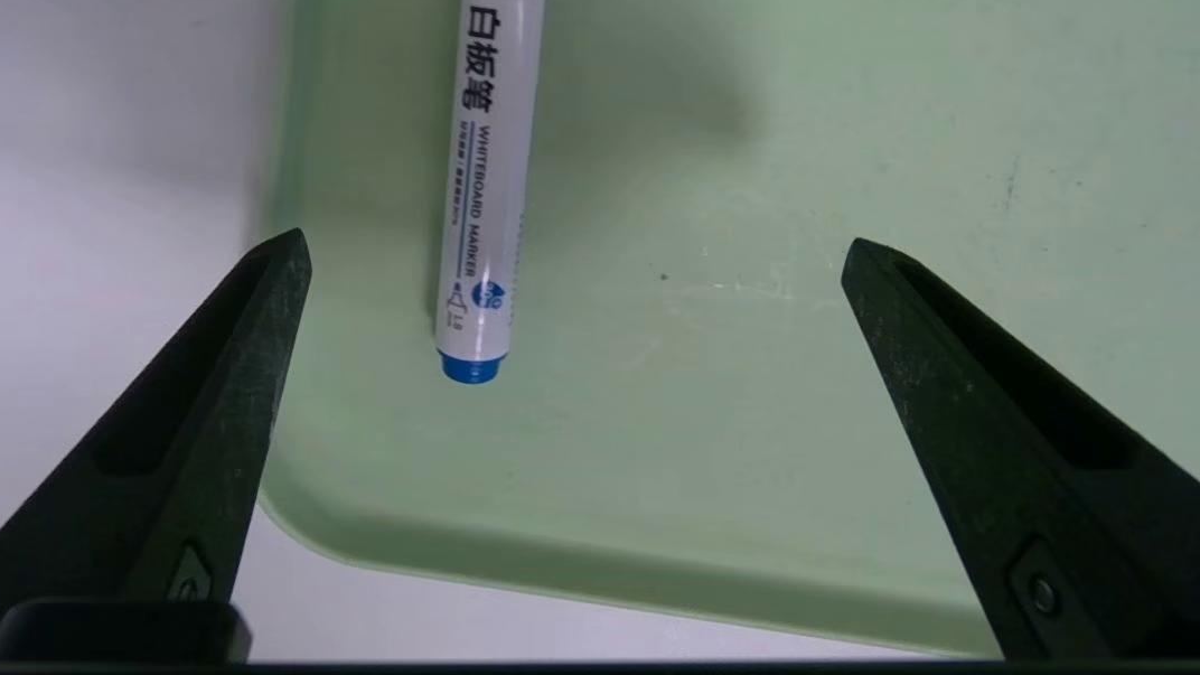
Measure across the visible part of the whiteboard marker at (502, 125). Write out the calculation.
True size ≈ 1.5 cm
Edge pixels: (453, 121), (532, 128)
Size in the image = sqrt((532 - 453)^2 + (128 - 121)^2) = 79 px
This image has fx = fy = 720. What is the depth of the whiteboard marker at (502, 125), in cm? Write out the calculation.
Depth = focal length * true size / size in the image = 720 * 1.5 / 79 = 13.7 cm
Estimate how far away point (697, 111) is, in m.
0.153
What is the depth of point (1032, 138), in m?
0.158
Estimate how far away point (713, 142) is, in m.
0.156
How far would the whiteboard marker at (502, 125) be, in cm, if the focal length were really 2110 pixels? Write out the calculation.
Depth = focal length * true size / size in the image = 2110 * 1.5 / 79 = 40.1 cm
